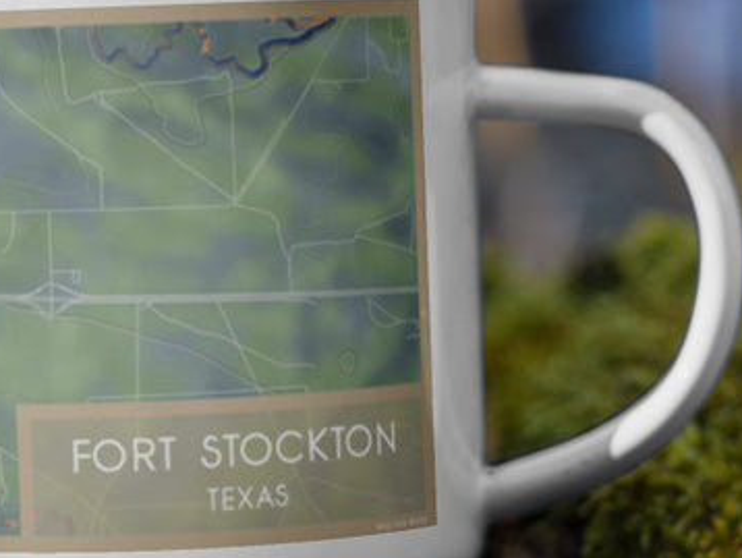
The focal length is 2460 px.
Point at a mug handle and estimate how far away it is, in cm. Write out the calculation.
Pixel: (707, 299)
Endpoints: (624, 473), (633, 84)
Apparent size = √((633 - 624)² + (473 - 84)²) = 389 px
Physical size ≈ 4.8 cm
Distance = focal length × physical size / apparent size = 2460 × 4.8 / 389 = 30.4 cm
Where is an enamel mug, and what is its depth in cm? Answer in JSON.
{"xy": [183, 249], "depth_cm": 28.3}
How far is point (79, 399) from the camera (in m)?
0.282
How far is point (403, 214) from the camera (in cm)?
29.4
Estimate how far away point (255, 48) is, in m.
0.285
